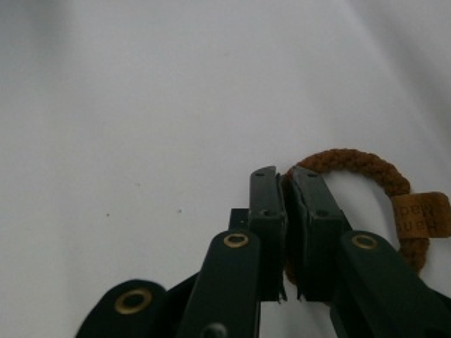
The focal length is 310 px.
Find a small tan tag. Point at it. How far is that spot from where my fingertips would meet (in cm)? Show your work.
Where the fingertips would meet: pixel (275, 192), depth ≈ 11.2 cm
Small tan tag: pixel (423, 214), depth ≈ 9.4 cm
Forward = object depth - fingertip depth = 9.4 - 11.2 = -1.8 cm
Right of the fingertips ≈ 4.4 cm
Down from the fingertips ≈ 0.6 cm
Straight-line distance = √(forward² + right² + down²) = √((-1.8)² + 4.4² + 0.6²) = 4.8 cm
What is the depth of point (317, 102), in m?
0.126
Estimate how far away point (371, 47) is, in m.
0.130
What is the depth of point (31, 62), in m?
0.159
